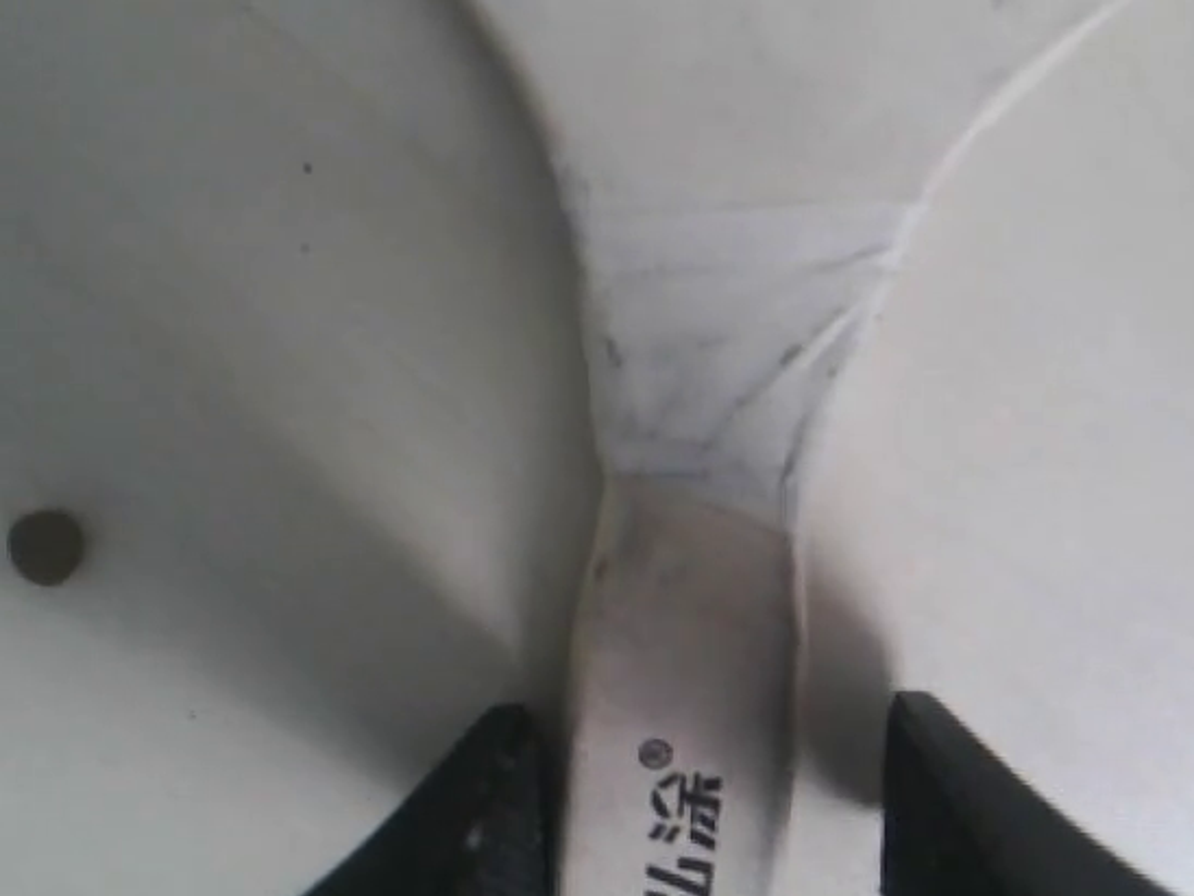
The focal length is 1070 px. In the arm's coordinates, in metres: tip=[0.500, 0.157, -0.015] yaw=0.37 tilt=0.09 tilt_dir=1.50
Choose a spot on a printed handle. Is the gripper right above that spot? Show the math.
Printed handle: at (687, 742)
Where the gripper would land: (706, 782)
Error right in the picture ≈ -0.002 m
Error up in the picture ≈ 0.007 m
Picture right, in the arm's axes = (cos(yaw), sin(yaw)) = (cos(0.37), sin(0.37)) = (0.932, 0.362)
Picture up, in the arm's axes = (-sin(yaw), cos(yaw)) = (-0.362, 0.932)
Move = error right * picture right + error up * picture up = -0.002 * (0.932, 0.362) + 0.007 * (-0.362, 0.932) = (-0.004, 0.006) m
New position = tip + move = (0.500, 0.157) + (-0.004, 0.006) = (0.496, 0.163) m
Length of the move = sqrt((-0.004)^2 + 0.006^2) = 0.007 m
Lined up (within 0.02 m)? 0.007 < 0.02, so yes
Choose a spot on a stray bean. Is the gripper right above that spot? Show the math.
Stray bean: at (46, 548)
Where the gripper would land: (706, 782)
Error right in the picture ≈ -0.069 m
Error up in the picture ≈ 0.026 m
Picture right, in the arm's axes = (cos(yaw), sin(yaw)) = (cos(0.37), sin(0.37)) = (0.932, 0.362)
Picture up, in the arm's axes = (-sin(yaw), cos(yaw)) = (-0.362, 0.932)
Move = error right * picture right + error up * picture up = -0.069 * (0.932, 0.362) + 0.026 * (-0.362, 0.932) = (-0.074, -0.001) m
New position = tip + move = (0.500, 0.157) + (-0.074, -0.001) = (0.426, 0.156) m
Length of the move = sqrt((-0.074)^2 + (-0.001)^2) = 0.074 m
Lined up (within 0.02 m)? 0.074 >= 0.02, so no
